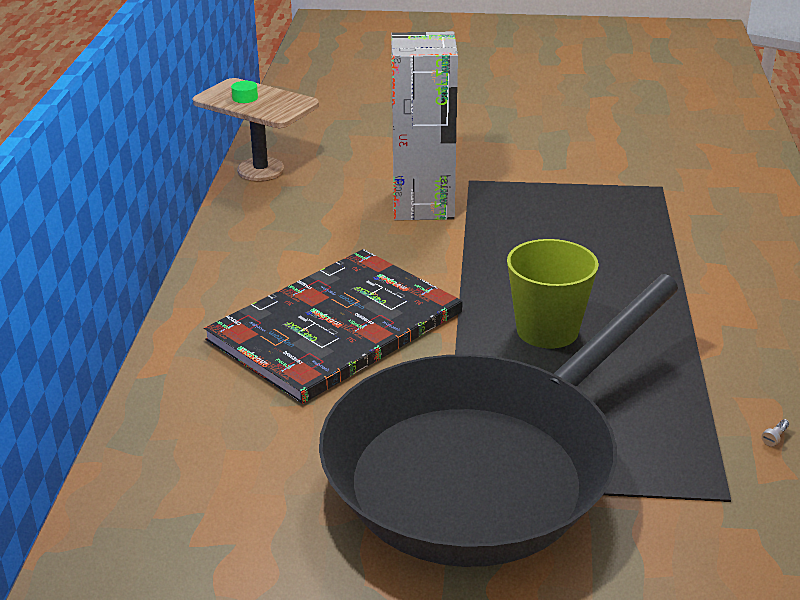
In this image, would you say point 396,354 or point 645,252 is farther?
point 645,252

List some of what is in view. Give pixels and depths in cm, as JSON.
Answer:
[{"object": "cup", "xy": [546, 303], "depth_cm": 110.2}, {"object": "box", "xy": [424, 124], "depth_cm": 129.6}]

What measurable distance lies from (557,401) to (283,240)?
43.2 cm

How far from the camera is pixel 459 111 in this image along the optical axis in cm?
161.9

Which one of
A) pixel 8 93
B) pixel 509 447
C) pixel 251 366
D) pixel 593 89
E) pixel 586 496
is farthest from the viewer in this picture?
pixel 8 93

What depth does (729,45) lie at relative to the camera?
1.821 m

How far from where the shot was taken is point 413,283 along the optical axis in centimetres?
121.5

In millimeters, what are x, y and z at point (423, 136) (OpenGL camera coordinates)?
(26, 181, -1304)

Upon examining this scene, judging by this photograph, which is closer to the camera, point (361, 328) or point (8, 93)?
point (361, 328)

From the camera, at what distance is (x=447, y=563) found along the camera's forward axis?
89.7 cm

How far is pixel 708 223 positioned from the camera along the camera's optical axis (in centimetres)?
135.0

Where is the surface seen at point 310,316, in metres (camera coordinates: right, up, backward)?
(-0.088, -0.016, -1.165)

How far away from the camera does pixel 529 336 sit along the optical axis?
114.0 centimetres

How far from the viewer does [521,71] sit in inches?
68.44

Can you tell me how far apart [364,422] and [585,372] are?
7.84 inches

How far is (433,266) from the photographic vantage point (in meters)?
1.275

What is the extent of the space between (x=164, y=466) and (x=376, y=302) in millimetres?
289

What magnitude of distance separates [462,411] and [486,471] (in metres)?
0.082
